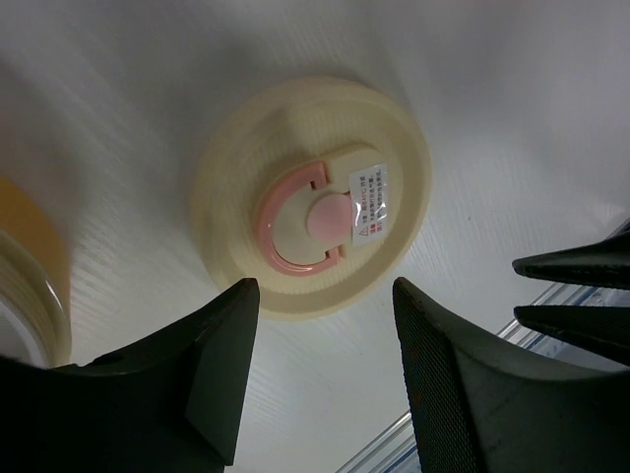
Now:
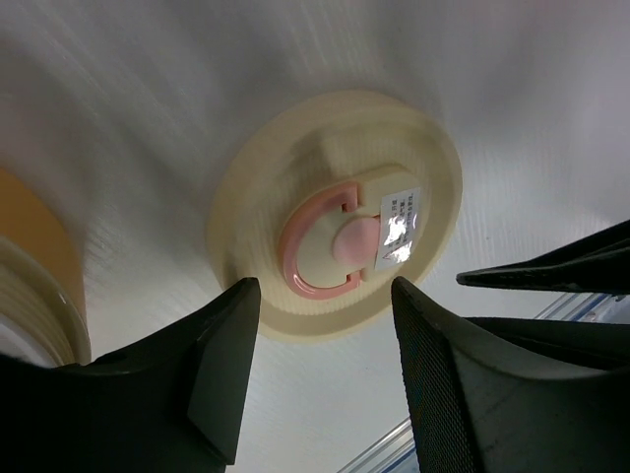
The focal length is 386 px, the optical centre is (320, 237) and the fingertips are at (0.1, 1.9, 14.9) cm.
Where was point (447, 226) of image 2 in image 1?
[420, 203]
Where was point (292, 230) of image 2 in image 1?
[266, 208]
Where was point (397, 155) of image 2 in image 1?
[361, 133]
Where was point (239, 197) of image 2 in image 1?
[212, 178]
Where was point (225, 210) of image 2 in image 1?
[201, 191]
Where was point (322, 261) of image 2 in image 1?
[298, 238]
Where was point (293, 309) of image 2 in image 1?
[277, 288]
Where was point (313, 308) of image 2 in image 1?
[296, 287]
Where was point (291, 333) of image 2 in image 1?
[276, 311]
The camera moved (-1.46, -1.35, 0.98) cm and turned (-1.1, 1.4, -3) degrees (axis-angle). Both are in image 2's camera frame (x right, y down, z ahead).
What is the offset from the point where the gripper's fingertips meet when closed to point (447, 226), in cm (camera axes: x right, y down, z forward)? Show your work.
Same point in image 1: (420, 203)
Lens distortion: small
With the camera's turn undone = (420, 203) rotated by (1.1, -1.4, 3) degrees = (412, 201)
Shift in x = 412 - 447 = -35 px
Pixels from centre = 412 - 320 = 92 px
Depth = (focal length * move right - pixels from centre * move ahead) / shift = (386 * (-1.46) - 92 * 0.98) / (-35) = (-563.56 - 90.16) / (-35) = -653.72 / (-35) = 18.7 cm
Right of the camera = (x - centre x) * depth / focal length = (447 - 320) * 18.7 / 386 = 6.2 cm
Down from the camera = (y - centre y) * depth / focal length = (226 - 237) * 18.7 / 386 = -0.5 cm
Offset = (right, down, depth) - fingertips = (6.2, -0.5, 18.7) - (0.1, 1.9, 14.9) = (6.1, -2.4, 3.8) cm
Would closing now pinch that exact spot? no
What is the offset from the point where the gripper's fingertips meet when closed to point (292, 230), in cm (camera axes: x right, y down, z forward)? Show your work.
Same point in image 1: (266, 208)
Lens distortion: small
With the camera's turn undone = (266, 208) rotated by (1.1, -1.4, 3) degrees = (258, 197)
Shift in x = 258 - 292 = -34 px
Pixels from centre = 258 - 320 = -62 px
Depth = (focal length * move right - pixels from centre * move ahead) / shift = (386 * (-1.46) - (-62) * 0.98) / (-34) = (-563.56 - (-60.76)) / (-34) = -502.8 / (-34) = 14.8 cm
Right of the camera = (x - centre x) * depth / focal length = (292 - 320) * 14.8 / 386 = -1.1 cm
Down from the camera = (y - centre y) * depth / focal length = (230 - 237) * 14.8 / 386 = -0.3 cm
Offset = (right, down, depth) - fingertips = (-1.1, -0.3, 14.8) - (0.1, 1.9, 14.9) = (-1.2, -2.2, -0.1) cm
Would closing now pinch that exact spot? no
